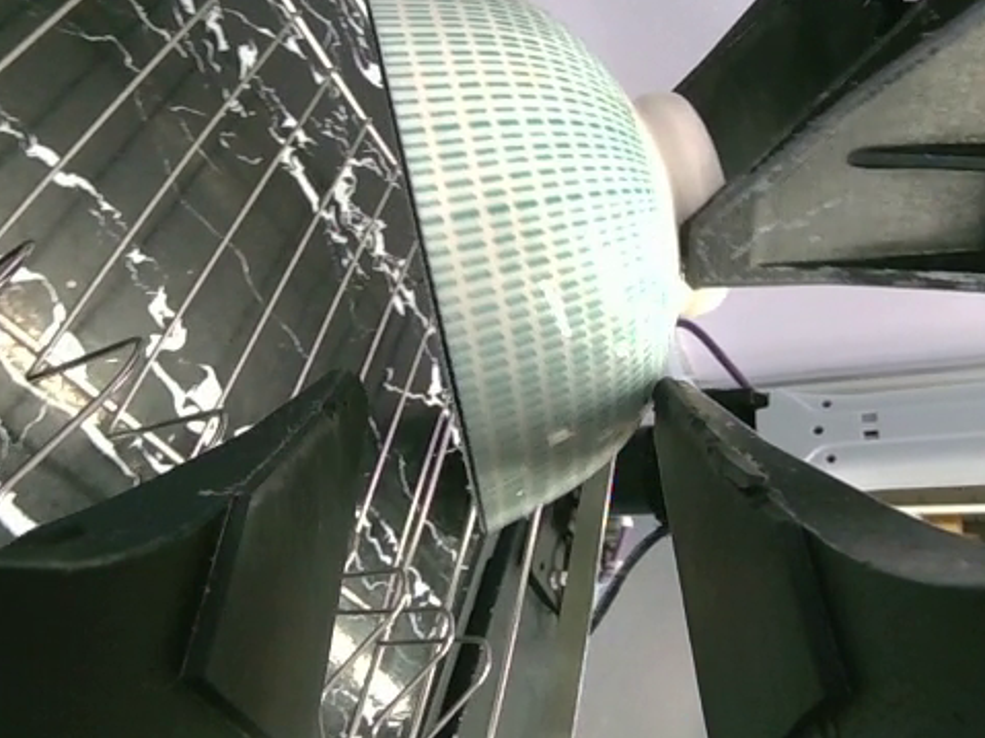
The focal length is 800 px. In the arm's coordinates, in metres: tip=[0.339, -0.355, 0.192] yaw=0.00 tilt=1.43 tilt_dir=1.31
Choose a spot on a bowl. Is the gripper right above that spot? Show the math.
Bowl: at (521, 220)
Going straight down, the gripper lands at: (513, 393)
Offset right in the image ≈ -0.035 m
Offset up in the image ≈ 0.014 m
Image right, in the arm's axes = (cos(yaw), sin(yaw)) = (cos(0.00), sin(0.00)) = (1.000, 0.000)
Image up, in the arm's axes = (-sin(yaw), cos(yaw)) = (0.000, 1.000)
Move = offset right × image right + offset up × image up = -0.035 × (1.000, 0.000) + 0.014 × (0.000, 1.000) = (-0.035, 0.014) m
New position = tip + move = (0.339, -0.355) + (-0.035, 0.014) = (0.304, -0.341) m
Distance to move = √((-0.035)² + 0.014²) = 0.038 m
Lined up (within 0.02 m)? 0.038 ≥ 0.02, so no
